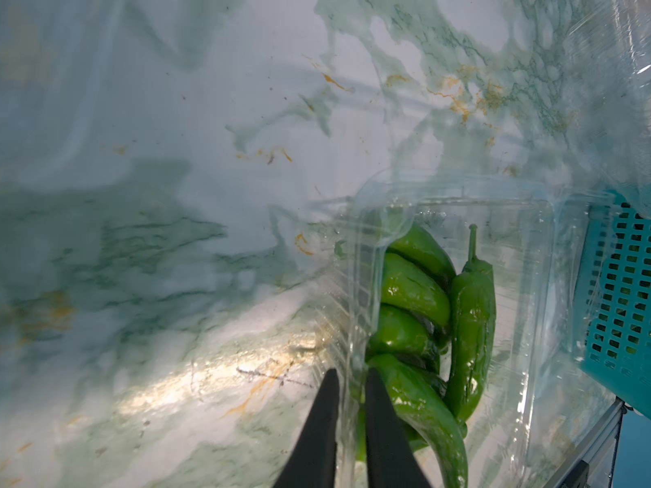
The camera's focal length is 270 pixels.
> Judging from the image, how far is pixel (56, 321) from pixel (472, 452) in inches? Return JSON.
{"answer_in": 12.1}
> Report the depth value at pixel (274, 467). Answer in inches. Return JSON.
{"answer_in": 5.8}
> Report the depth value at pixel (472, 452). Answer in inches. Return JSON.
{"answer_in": 9.7}
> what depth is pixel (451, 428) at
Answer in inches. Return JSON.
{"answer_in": 5.1}
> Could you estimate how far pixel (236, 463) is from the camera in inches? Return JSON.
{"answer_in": 5.4}
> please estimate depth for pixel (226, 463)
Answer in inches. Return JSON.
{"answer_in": 5.3}
